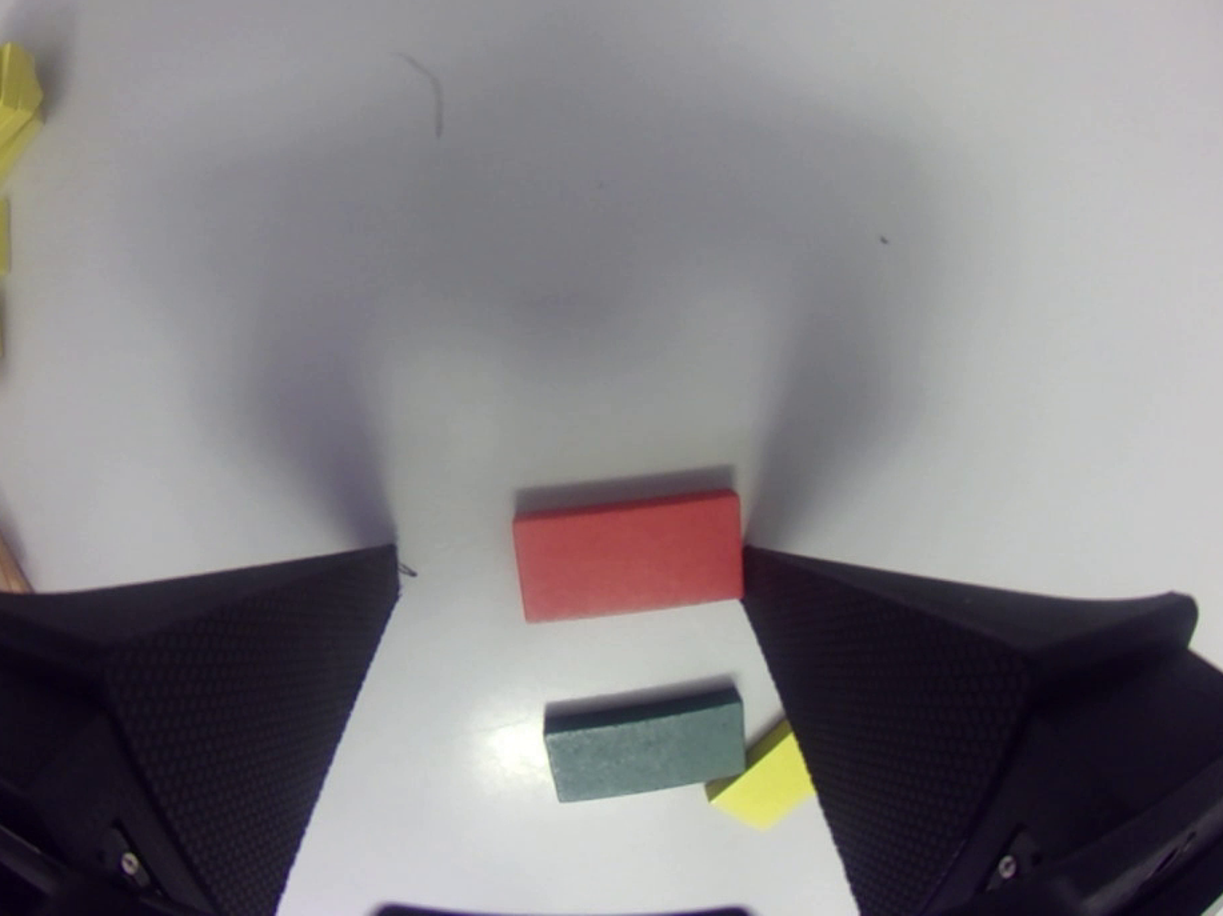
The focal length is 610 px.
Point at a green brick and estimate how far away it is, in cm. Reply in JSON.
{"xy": [643, 744], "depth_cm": 11.0}
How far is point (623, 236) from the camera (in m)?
0.105
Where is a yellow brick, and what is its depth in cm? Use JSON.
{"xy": [764, 779], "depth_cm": 11.2}
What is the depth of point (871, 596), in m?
0.067
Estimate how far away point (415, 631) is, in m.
0.113
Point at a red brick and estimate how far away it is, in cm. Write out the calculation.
Position in the image: (630, 554)
Endpoints: (517, 570), (740, 543)
Apparent size = √((740 - 517)² + (570 - 543)²) = 225 px
Actual size ≈ 4.0 cm
Distance = focal length × actual size / apparent size = 610 × 4.0 / 225 = 10.8 cm
